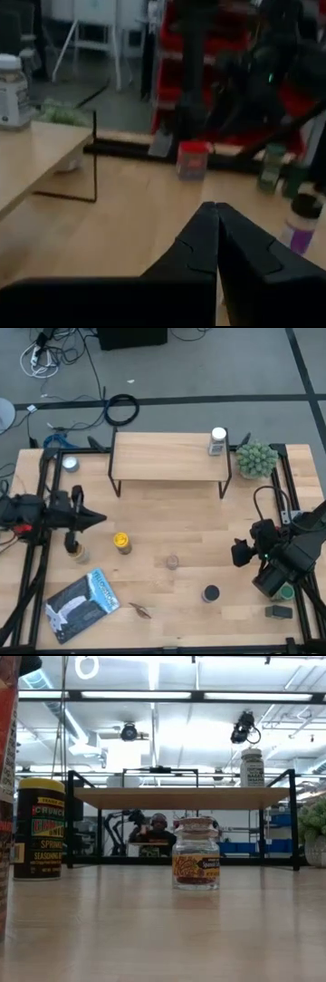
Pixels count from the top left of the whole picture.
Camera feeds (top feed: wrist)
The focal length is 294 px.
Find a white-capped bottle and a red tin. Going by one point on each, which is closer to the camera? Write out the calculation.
White-capped bottle: pixel (3, 79), depth ≈ 41.4 cm
Red tin: pixel (191, 158), depth ≈ 66.2 cm
Compare the depths: 41.4 < 66.2
Closer: white-capped bottle
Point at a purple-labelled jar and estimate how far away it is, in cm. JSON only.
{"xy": [301, 222], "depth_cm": 44.5}
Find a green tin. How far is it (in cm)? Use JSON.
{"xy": [270, 167], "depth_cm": 65.8}
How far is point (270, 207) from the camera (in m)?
0.628
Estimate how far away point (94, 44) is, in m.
4.564
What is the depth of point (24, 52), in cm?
278.4
